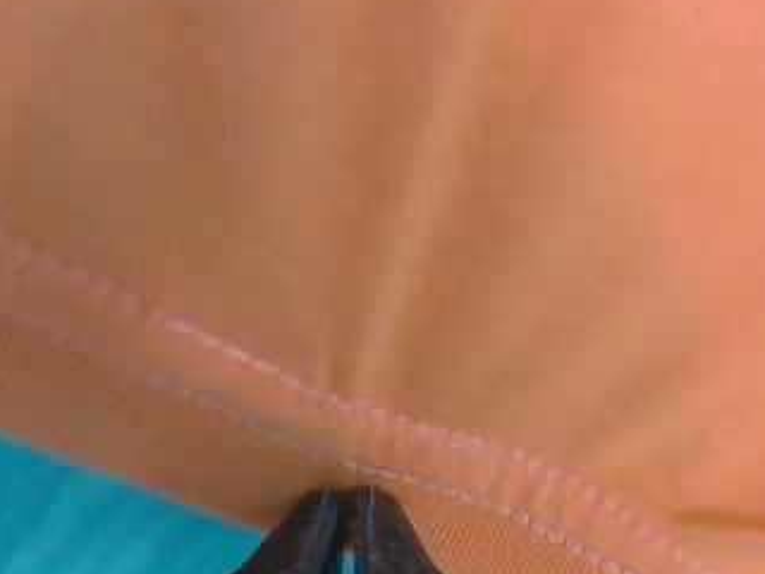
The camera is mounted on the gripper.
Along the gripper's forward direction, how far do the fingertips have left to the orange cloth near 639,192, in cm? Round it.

3cm

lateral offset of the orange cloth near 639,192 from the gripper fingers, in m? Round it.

right by 0.04m

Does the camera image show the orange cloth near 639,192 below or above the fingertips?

above

